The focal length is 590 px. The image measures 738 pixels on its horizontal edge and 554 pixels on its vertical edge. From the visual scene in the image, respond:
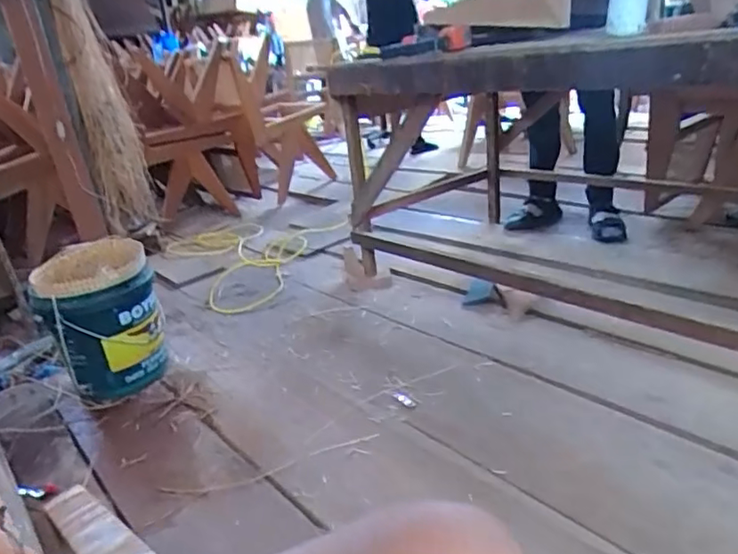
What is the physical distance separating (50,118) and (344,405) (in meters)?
1.876

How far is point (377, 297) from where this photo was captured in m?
1.977

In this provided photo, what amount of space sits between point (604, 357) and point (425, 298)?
64.1 cm

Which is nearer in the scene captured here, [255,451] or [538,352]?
[255,451]

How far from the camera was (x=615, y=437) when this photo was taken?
3.881 feet

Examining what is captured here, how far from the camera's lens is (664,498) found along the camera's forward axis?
3.396 feet

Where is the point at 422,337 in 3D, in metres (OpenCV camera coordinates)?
(0.156, 0.176, 1.722)

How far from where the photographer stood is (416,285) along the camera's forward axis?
2.039 m

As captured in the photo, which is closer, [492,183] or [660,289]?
[660,289]

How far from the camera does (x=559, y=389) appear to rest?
138.3 cm

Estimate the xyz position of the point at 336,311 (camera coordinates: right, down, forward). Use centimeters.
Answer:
(-10.5, 11.2, 192.9)

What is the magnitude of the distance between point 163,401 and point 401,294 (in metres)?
0.820

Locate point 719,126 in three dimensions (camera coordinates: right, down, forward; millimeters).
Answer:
(1405, -604, 2357)

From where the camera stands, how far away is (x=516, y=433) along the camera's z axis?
4.161 feet

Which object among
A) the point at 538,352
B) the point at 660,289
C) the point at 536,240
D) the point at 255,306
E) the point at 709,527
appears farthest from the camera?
the point at 536,240

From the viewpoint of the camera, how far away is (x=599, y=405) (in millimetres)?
1299

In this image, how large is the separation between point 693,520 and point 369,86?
1290mm

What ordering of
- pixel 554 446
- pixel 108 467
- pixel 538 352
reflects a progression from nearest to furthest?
1. pixel 554 446
2. pixel 108 467
3. pixel 538 352

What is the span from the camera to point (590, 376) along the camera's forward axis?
139.4 cm

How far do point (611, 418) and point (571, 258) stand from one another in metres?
1.043

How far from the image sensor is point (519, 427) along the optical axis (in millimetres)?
1281

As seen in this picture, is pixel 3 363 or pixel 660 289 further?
pixel 3 363

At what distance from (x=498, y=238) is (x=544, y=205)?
13.54 inches
